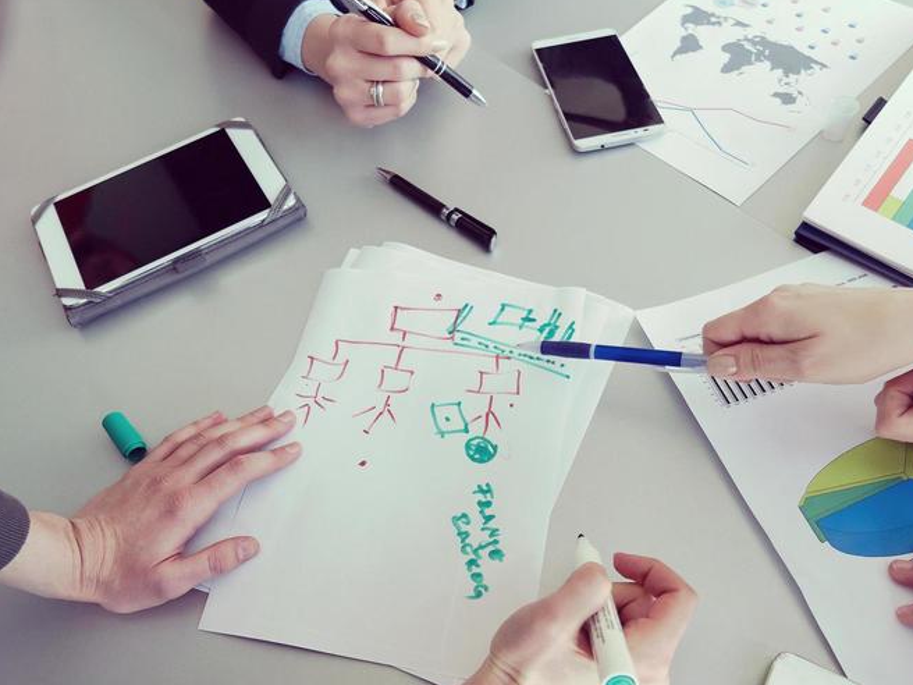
- How broad is the white smartphone at <162, 217>? Reply in plain English.
- I'd estimate 7.3 centimeters.
- What's your best estimate of how long the white smartphone at <162, 217> is? Reply in plain English.
- Somewhere around 14.8 centimeters.
- Before I do anything, I need to know how wide the white paper with diagram is. Reply in plain English.
- Just about 21.1 centimeters.
- What's the camera depth reading for the white smartphone at <162, 217>? Reply in plain English.
- It's roughly 67.8 centimeters from the lens.
